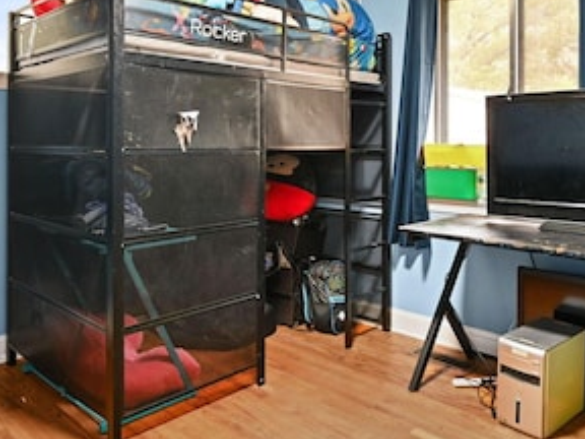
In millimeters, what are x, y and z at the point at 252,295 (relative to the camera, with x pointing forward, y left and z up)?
(2676, 207, -345)

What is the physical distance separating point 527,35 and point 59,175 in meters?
2.50

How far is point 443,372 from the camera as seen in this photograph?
3068 millimetres

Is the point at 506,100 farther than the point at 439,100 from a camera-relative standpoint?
No

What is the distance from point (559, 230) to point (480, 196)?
0.59 metres

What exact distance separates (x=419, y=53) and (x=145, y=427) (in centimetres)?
236

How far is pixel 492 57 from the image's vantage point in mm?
3192

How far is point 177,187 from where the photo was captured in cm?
226

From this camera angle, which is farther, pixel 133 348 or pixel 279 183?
pixel 279 183

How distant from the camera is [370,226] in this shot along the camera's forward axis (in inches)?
145

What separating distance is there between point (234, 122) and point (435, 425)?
151cm

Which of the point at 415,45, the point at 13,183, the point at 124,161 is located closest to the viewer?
the point at 124,161

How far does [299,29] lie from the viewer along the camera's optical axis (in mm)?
2780

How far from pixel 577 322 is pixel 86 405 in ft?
7.35

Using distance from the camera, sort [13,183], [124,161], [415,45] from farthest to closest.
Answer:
[415,45] > [13,183] > [124,161]

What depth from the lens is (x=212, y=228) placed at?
2425 millimetres

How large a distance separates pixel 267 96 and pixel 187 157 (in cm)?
59

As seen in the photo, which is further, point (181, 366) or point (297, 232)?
point (297, 232)

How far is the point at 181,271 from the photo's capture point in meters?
2.34

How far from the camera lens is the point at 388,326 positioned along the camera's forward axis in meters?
3.61

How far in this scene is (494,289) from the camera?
3257 mm

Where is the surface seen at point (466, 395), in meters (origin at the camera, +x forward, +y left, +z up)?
(2.83, -0.75, -0.77)

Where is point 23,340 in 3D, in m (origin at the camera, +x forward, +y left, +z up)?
(2.63, 1.33, -0.59)
